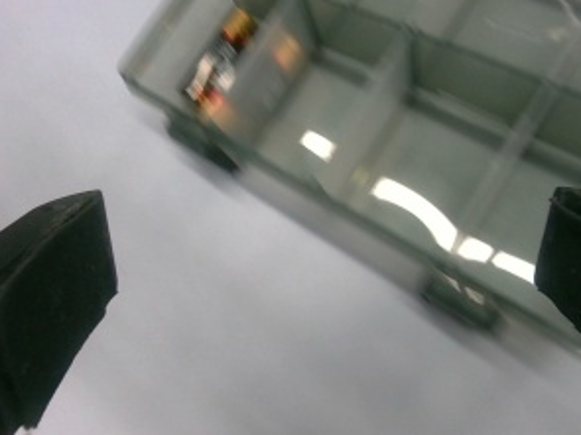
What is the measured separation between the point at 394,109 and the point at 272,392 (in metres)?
0.12

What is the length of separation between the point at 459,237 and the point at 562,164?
1.84 inches

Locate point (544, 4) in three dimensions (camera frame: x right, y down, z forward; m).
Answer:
(0.105, -0.088, 0.174)

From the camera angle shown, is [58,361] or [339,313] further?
[339,313]

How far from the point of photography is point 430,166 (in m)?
0.17

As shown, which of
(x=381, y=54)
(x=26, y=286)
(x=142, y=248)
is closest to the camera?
(x=26, y=286)

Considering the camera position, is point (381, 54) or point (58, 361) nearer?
point (58, 361)

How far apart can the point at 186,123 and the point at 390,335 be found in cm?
11.4

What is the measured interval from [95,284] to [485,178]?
0.473 ft

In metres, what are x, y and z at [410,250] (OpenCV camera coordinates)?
(0.036, 0.010, 0.130)

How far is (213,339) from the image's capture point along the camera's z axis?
7.18 inches

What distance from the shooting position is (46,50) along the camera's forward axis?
253 mm

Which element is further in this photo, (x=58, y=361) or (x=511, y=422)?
(x=511, y=422)

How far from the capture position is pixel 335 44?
0.18m

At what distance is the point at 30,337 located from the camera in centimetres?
6.1

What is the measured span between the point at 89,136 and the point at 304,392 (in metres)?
0.17

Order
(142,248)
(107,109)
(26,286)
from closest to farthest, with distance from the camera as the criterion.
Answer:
(26,286)
(142,248)
(107,109)

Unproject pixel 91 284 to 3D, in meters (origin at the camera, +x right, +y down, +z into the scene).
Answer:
(-0.036, 0.012, 0.078)

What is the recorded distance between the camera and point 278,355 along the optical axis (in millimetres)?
173

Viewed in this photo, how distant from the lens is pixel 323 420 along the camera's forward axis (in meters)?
0.16

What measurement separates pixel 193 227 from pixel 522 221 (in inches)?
5.38

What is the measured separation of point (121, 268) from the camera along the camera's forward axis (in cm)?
20.4

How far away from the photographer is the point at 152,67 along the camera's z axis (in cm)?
18.4
